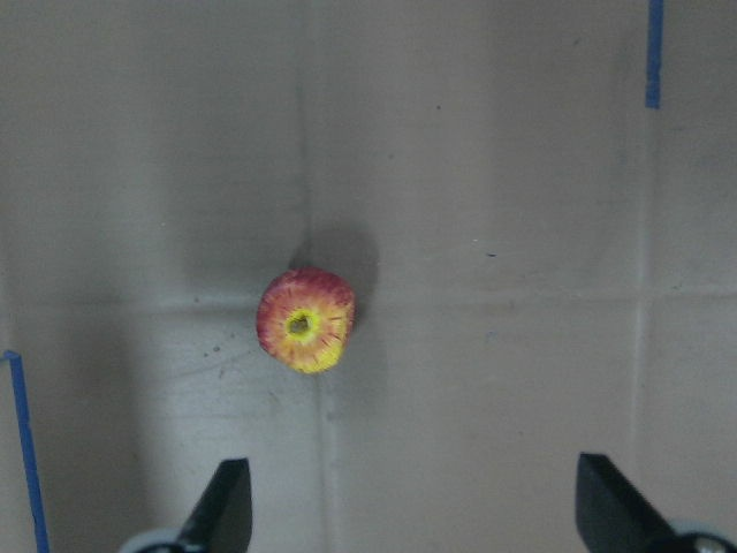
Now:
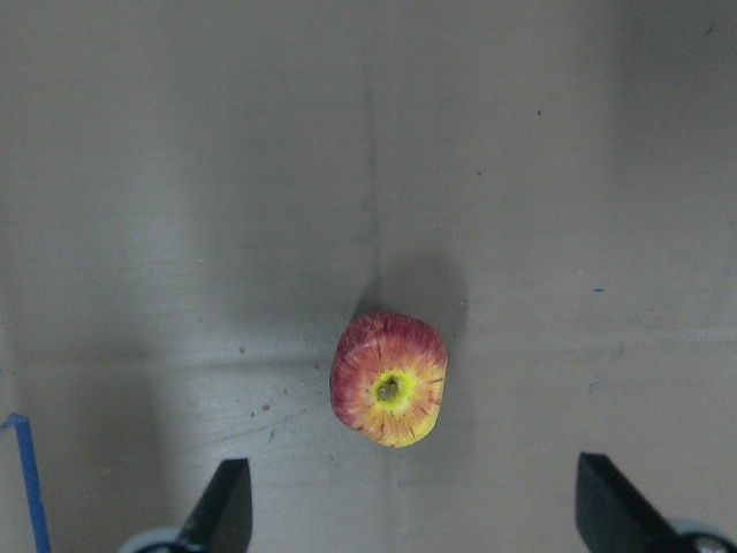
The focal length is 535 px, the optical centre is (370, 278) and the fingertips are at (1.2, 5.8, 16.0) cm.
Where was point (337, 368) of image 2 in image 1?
[260, 306]
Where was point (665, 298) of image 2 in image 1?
[547, 263]
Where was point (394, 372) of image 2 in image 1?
[303, 311]
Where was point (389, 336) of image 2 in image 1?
[299, 281]
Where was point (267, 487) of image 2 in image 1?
[218, 418]
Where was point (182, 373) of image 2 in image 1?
[147, 319]
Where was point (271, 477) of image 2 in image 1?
[221, 409]
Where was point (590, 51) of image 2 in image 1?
[479, 56]
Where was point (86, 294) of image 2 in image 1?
[71, 250]
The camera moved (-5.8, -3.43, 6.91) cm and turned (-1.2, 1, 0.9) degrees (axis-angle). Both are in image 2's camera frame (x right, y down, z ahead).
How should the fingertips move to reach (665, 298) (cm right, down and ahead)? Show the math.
Same point in image 1: (547, 263)
Lens distortion: small
Without the rotation = (547, 263) rotated by (1.2, -1, -0.9) degrees = (537, 249)
Disparity in x = 537 - 665 = -128 px
Pixels from centre = 537 - 370 = 167 px
Depth = (focal length * move right - pixels from centre * move ahead) / disparity = (535 * (-5.8) - 167 * 6.91) / (-128) = (-3103 - 1153.97) / (-128) = -4256.97 / (-128) = 33.3 cm
Right of the camera = (x - centre x) * depth / focal length = (665 - 370) * 33.3 / 535 = 18.4 cm
Down from the camera = (y - centre y) * depth / focal length = (298 - 278) * 33.3 / 535 = 1.2 cm
Offset = (right, down, depth) - fingertips = (18.4, 1.2, 33.3) - (1.2, 5.8, 16.0) = (17.2, -4.6, 17.3) cm
If I closed now, would that point be between the fingertips? no
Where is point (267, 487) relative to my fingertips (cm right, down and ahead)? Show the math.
Same point in image 1: (218, 418)
Lens distortion: small
Without the rotation = (218, 418) rotated by (1.2, -1, -0.9) degrees = (211, 409)
Disparity in y = 409 - 487 = -78 px
Pixels from centre = 409 - 278 = 131 px
Depth = (focal length * move down - pixels from centre * move ahead) / disparity = (535 * (-3.43) - 131 * 6.91) / (-78) = (-1835.05 - 905.21) / (-78) = -2740.26 / (-78) = 35.1 cm
Right of the camera = (x - centre x) * depth / focal length = (267 - 370) * 35.1 / 535 = -6.8 cm
Down from the camera = (y - centre y) * depth / focal length = (487 - 278) * 35.1 / 535 = 13.7 cm
Offset = (right, down, depth) - fingertips = (-6.8, 13.7, 35.1) - (1.2, 5.8, 16.0) = (-8.0, 7.9, 19.1) cm
If I closed now, would that point be between the fingertips? no
